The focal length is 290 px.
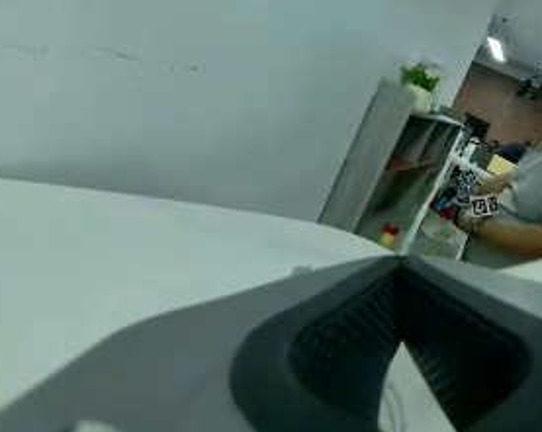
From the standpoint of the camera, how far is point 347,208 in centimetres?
93.3

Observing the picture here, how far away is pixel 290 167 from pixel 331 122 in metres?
0.16

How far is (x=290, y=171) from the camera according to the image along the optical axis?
766 millimetres

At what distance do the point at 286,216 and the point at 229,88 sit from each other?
1.474 feet

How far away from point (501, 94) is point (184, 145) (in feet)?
15.32

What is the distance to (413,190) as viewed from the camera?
134.7cm

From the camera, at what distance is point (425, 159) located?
1.13 meters

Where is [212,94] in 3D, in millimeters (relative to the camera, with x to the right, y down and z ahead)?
(-108, -195, 496)

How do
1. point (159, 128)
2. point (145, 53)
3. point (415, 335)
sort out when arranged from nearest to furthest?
point (415, 335), point (145, 53), point (159, 128)

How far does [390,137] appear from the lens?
0.77m

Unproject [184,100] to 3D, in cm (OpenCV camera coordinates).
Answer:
(-14.5, -17.2, 47.3)

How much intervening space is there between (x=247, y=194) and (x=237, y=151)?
0.13 meters

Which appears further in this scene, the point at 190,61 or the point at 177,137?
the point at 177,137

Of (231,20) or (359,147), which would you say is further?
(359,147)

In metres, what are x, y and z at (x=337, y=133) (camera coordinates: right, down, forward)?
(0.175, -0.221, 0.791)

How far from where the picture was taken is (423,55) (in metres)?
0.82

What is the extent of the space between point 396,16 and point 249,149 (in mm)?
524

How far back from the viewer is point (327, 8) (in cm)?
49.0

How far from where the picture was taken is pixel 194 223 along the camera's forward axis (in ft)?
1.56

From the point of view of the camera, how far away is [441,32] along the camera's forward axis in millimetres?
793

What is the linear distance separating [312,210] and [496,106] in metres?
4.24

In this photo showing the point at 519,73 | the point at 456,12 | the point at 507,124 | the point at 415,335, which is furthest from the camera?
the point at 507,124

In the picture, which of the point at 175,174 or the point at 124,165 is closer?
the point at 124,165
